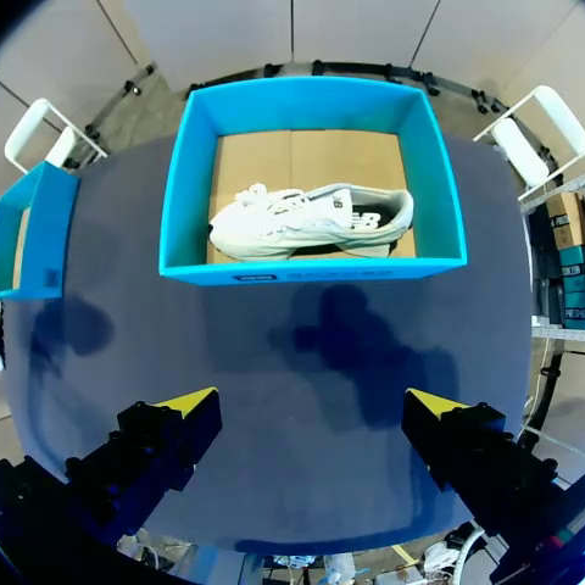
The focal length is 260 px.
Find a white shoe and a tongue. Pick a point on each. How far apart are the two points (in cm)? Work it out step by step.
White shoe: pixel (265, 226), depth ≈ 31.9 cm
Tongue: pixel (335, 206), depth ≈ 30.3 cm
Gap in the image plane ≈ 9.2 cm
Depth gap = 31.9 - 30.3 = 1.6 cm
Distance = √(gap in the image plane² + depth gap²) = √(9.2² + 1.6²) = 9.3 cm
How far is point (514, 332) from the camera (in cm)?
41.9
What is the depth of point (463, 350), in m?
0.412
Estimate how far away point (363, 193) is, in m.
0.328
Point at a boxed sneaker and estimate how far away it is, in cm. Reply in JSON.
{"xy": [287, 133], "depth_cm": 41.1}
